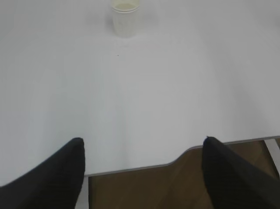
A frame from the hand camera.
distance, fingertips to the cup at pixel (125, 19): 41.5 centimetres
